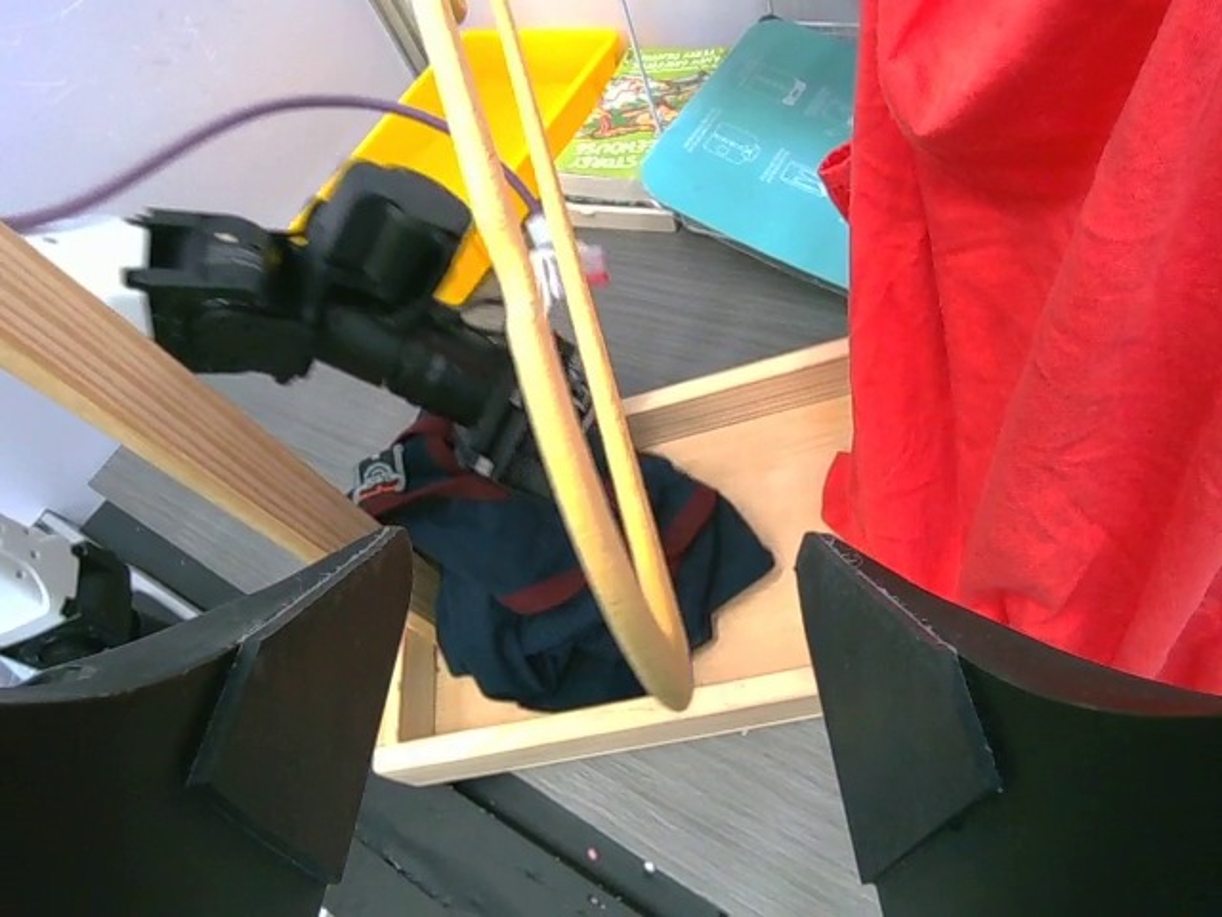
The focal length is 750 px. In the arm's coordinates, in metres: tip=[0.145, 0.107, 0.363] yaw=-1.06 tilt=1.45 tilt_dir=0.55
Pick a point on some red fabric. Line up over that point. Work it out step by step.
Red fabric: pixel (1028, 176)
Spot straight below the gripper: (806, 804)
Error right in the picture ≈ 0.116 m
Error up in the picture ≈ 0.124 m
Picture right, in the arm's axes = (cos(yaw), sin(yaw)) = (cos(-1.06), sin(-1.06)) = (0.489, -0.872)
Picture up, in the arm's axes = (-sin(yaw), cos(yaw)) = (0.872, 0.489)
Move = error right * picture right + error up * picture up = 0.116 * (0.489, -0.872) + 0.124 * (0.872, 0.489) = (0.165, -0.041) m
Goal = tip + move = (0.145, 0.107) + (0.165, -0.041) = (0.310, 0.066) m
Length of the move = sqrt(0.165^2 + (-0.041)^2) = 0.170 m
Already lined up (within 0.02 m)? 0.170 >= 0.02, so no
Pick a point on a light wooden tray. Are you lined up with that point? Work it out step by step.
Light wooden tray: pixel (757, 430)
Spot straight below the gripper: (806, 804)
Error right in the picture ≈ -0.003 m
Error up in the picture ≈ 0.257 m
Picture right, in the arm's axes = (cos(yaw), sin(yaw)) = (cos(-1.06), sin(-1.06)) = (0.489, -0.872)
Picture up, in the arm's axes = (-sin(yaw), cos(yaw)) = (0.872, 0.489)
Move = error right * picture right + error up * picture up = -0.003 * (0.489, -0.872) + 0.257 * (0.872, 0.489) = (0.223, 0.128) m
Goal = tip + move = (0.145, 0.107) + (0.223, 0.128) = (0.368, 0.235) m
Length of the move = sqrt(0.223^2 + 0.128^2) = 0.257 m
Lined up (within 0.02 m)? 0.257 >= 0.02, so no
